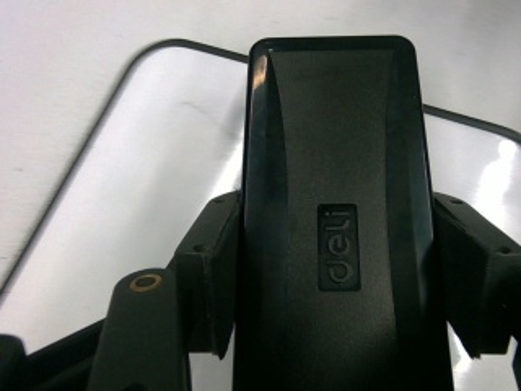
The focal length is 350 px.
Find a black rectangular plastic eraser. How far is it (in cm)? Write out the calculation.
Position in the image: (342, 328)
Edges: (243, 215), (430, 212)
Size in pixels = sqrt((430 - 243)^2 + (215 - 212)^2) = 187 px
True size: about 4.3 cm
Depth = focal length * true size / size in pixels = 350 * 4.3 / 187 = 8.0 cm
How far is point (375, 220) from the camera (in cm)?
8.1
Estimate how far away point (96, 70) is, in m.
0.148
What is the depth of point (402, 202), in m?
0.082
